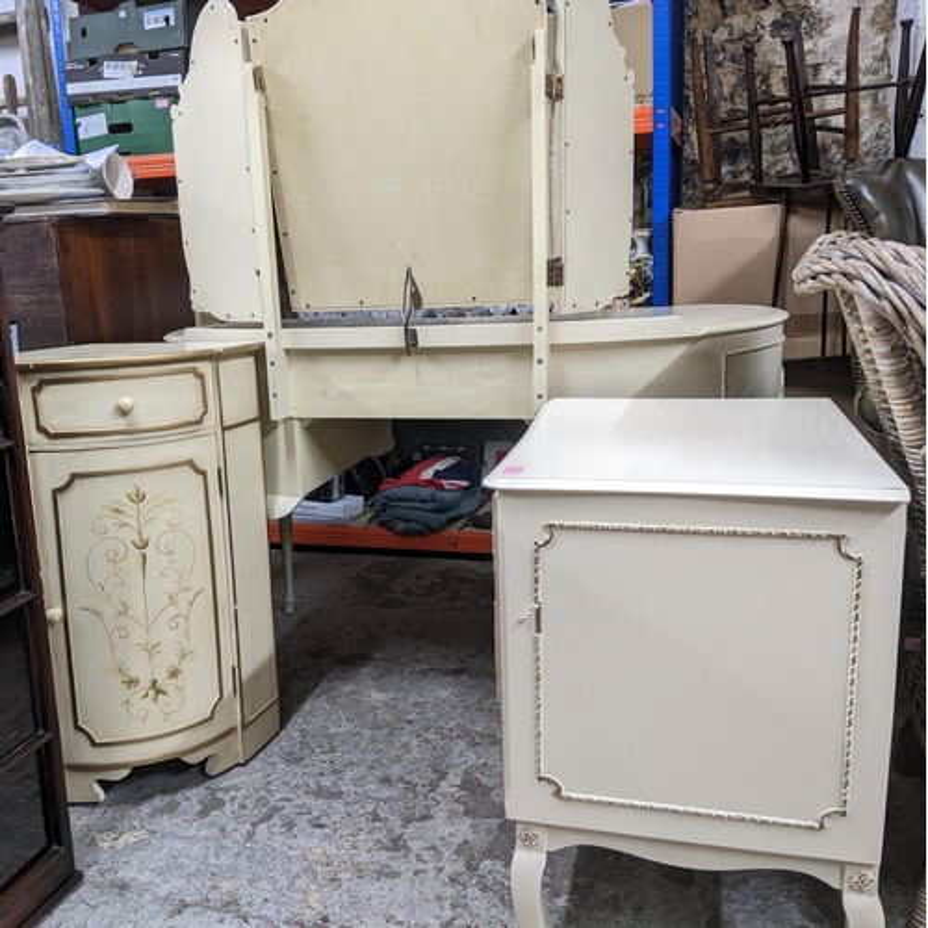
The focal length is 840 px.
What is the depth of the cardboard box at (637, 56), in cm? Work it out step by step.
Endpoints: (636, 0), (639, 101)
Real size ≈ 27.2 cm
Apparent size = √((639 - 636)² + (101 - 0)²) = 101 px
Distance from the camera = focal length × real size / apparent size = 840 × 27.2 / 101 = 226.2 cm
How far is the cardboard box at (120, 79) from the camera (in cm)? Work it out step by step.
Endpoints: (66, 82), (188, 70)
Real size ≈ 35.8 cm
Apparent size = √((188 - 66)² + (82 - 70)²) = 123 px
Distance from the camera = focal length × real size / apparent size = 840 × 35.8 / 123 = 244.5 cm
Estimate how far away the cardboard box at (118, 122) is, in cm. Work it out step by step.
Endpoints: (75, 131), (171, 124)
Real size ≈ 28.6 cm
Apparent size = √((171 - 75)² + (131 - 124)²) = 96 px
Distance from the camera = focal length × real size / apparent size = 840 × 28.6 / 96 = 250.2 cm
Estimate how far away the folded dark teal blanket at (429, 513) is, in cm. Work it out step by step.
Endpoints: (372, 507), (481, 507)
Real size ≈ 35.2 cm
Apparent size = 481 - 372 = 109 px
Distance from the camera = focal length × real size / apparent size = 840 × 35.2 / 109 = 271.3 cm
